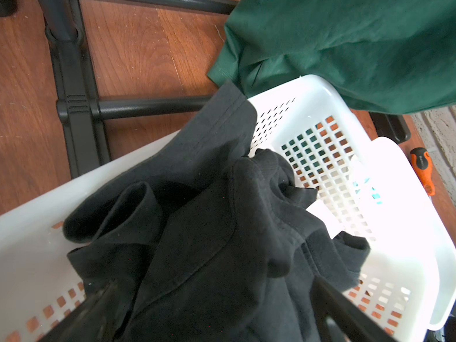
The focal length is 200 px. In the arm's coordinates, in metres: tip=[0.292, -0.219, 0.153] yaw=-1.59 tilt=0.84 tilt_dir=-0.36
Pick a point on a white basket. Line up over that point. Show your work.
White basket: at (12, 286)
Where the gripper would land: (171, 259)
Offset right in the picture ≈ -0.101 m
Offset up in the picture ≈ -0.004 m
Picture right, in the arm's axes = (cos(yaw), sin(yaw)) = (cos(-1.59), sin(-1.59)) = (-0.019, -1.000)
Picture up, in the arm's axes = (-sin(yaw), cos(yaw)) = (1.000, -0.019)
Move = offset right × picture right + offset up × picture up = -0.101 × (-0.019, -1.000) + (-0.004) × (1.000, -0.019) = (-0.002, 0.101) m
New position = tip + move = (0.292, -0.219) + (-0.002, 0.101) = (0.290, -0.118) m
Length of the move = √((-0.002)² + 0.101²) = 0.101 m
Already lined up (within 0.02 m)? 0.101 ≥ 0.02, so no
